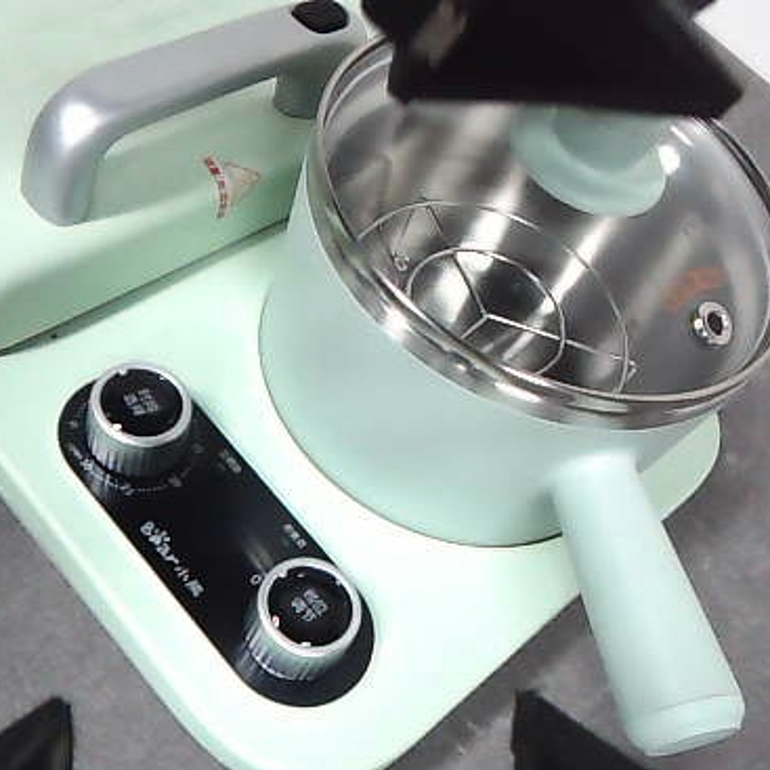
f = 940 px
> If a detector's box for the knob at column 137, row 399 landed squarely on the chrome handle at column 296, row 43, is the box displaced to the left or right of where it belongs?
Right.
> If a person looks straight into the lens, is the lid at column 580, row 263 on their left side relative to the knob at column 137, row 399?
Yes.
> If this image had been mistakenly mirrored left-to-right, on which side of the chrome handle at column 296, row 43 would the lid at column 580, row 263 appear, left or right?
Left.
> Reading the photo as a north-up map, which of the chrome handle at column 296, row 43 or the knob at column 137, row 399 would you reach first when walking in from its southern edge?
The knob.
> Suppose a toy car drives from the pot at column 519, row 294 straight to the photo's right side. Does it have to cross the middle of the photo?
No.
